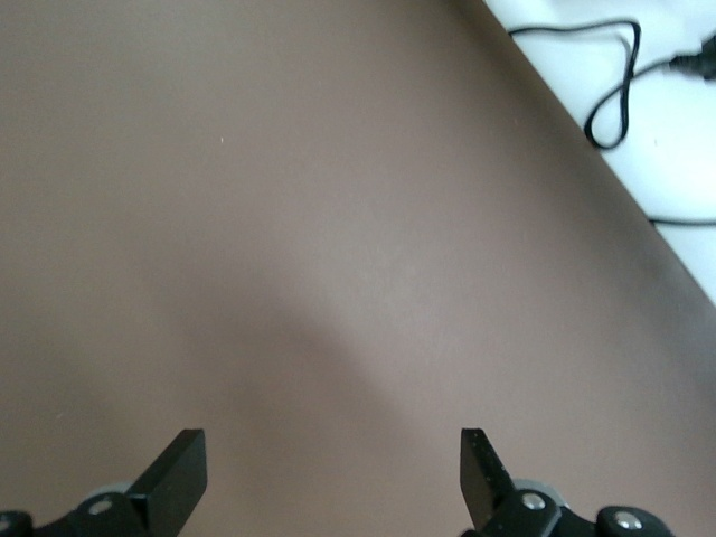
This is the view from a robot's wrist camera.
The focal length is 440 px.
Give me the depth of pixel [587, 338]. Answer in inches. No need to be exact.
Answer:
That's 15 in.
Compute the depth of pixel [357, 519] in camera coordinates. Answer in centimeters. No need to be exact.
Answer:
Roughly 38 cm.
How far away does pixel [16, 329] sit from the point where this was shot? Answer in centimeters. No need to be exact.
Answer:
I'd say 38 cm.
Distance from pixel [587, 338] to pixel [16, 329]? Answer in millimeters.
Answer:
Just about 515 mm.
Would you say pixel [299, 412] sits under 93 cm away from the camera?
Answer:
Yes.
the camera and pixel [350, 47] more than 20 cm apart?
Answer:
Yes.
